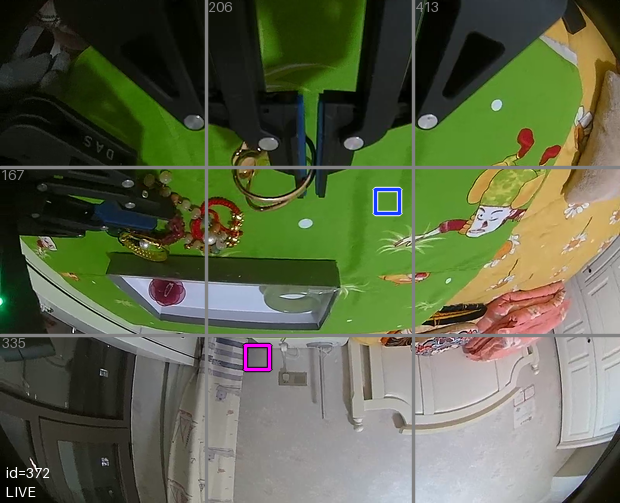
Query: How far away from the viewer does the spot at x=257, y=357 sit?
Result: 139.6 cm.
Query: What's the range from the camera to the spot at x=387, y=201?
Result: 18.7 cm.
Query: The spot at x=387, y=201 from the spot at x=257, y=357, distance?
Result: 147.6 cm.
